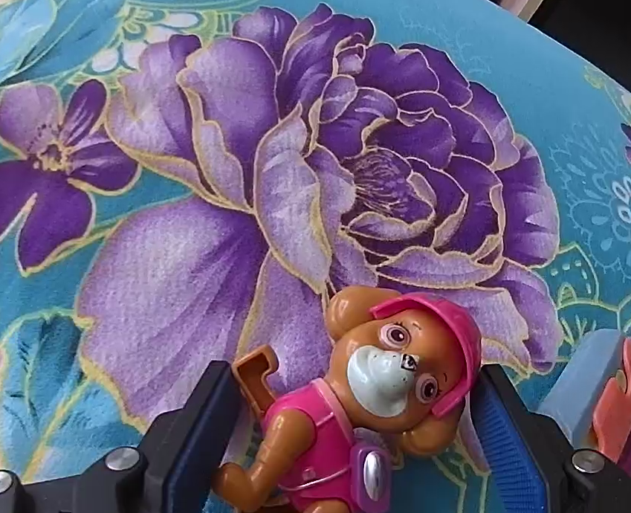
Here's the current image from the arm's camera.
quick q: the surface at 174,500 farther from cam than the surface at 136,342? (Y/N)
N
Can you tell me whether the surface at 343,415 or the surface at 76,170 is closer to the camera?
The surface at 343,415
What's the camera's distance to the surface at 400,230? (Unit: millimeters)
~162 millimetres
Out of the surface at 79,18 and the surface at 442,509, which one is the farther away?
The surface at 79,18
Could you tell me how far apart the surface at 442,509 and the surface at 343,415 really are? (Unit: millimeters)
~56 millimetres
